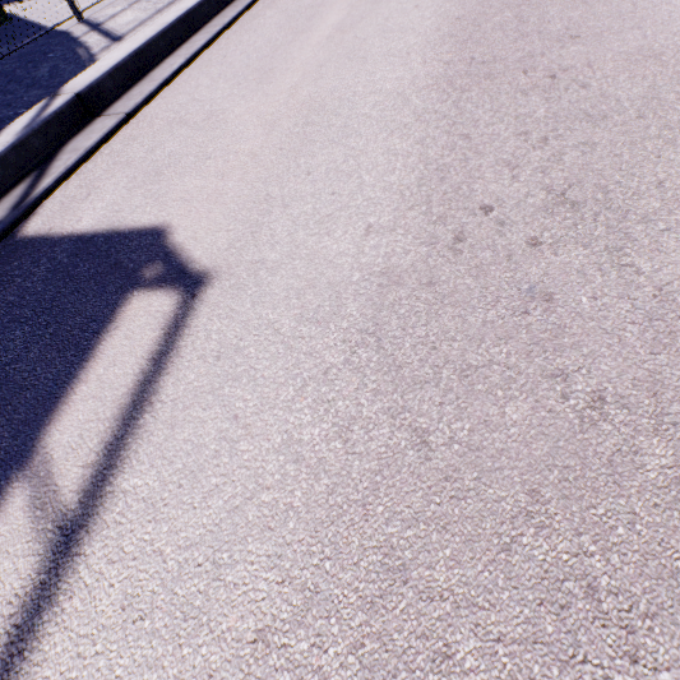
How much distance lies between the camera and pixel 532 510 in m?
1.09

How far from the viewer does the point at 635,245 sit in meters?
1.52

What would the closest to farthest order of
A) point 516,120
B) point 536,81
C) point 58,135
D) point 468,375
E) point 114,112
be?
point 468,375 → point 516,120 → point 536,81 → point 58,135 → point 114,112

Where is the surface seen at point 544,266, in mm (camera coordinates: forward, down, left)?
(1556, -286, -773)

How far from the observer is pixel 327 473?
1257mm

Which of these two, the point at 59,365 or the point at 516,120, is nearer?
the point at 59,365

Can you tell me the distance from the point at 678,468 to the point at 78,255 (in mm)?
2782

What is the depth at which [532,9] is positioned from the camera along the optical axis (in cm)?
306

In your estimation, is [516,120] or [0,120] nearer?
[516,120]

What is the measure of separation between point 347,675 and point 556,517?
625mm

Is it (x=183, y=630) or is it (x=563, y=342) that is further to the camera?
(x=563, y=342)

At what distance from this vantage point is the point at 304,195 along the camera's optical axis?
218 centimetres

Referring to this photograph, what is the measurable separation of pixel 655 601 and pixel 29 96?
6.87 meters

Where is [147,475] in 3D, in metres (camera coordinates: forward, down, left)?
(1.38, 0.45, 0.64)

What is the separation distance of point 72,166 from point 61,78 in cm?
338

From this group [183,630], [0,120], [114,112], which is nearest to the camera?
[183,630]

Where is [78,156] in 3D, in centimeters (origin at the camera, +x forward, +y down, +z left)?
(305, -144, 204)

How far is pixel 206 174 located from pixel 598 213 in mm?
2195

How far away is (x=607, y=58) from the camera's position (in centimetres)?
238

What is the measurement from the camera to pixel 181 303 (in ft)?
6.10

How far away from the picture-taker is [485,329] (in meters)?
1.44

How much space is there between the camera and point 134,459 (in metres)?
1.42

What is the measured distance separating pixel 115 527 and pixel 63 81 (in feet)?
20.2
